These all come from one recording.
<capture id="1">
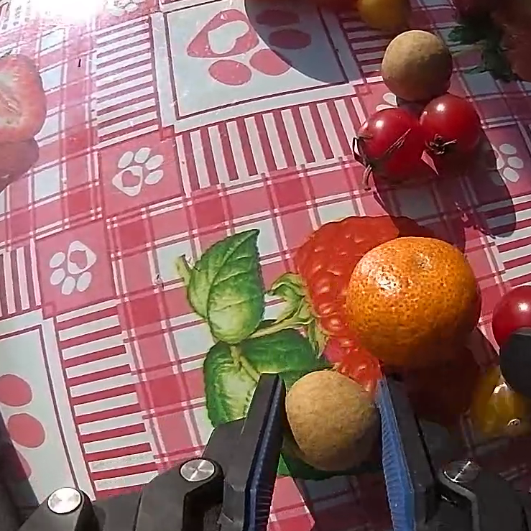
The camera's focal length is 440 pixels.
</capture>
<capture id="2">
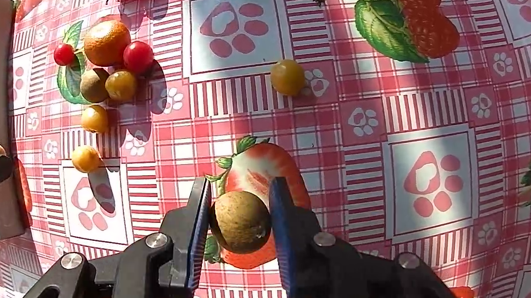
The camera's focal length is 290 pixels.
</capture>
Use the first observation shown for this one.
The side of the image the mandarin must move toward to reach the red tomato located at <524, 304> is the right.
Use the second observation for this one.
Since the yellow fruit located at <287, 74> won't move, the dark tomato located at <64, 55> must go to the right in the image to meet it.
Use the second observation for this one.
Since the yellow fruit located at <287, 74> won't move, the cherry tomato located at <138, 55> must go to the right in the image to meet it.
